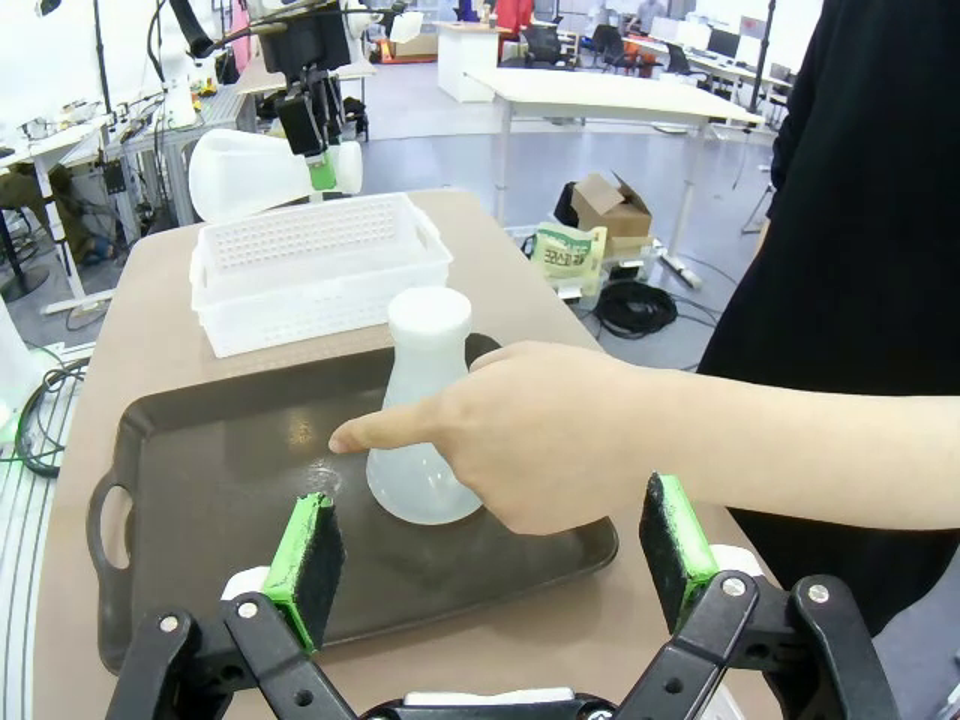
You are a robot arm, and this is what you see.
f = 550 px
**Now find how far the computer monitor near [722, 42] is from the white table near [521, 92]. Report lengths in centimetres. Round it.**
about 478 centimeters

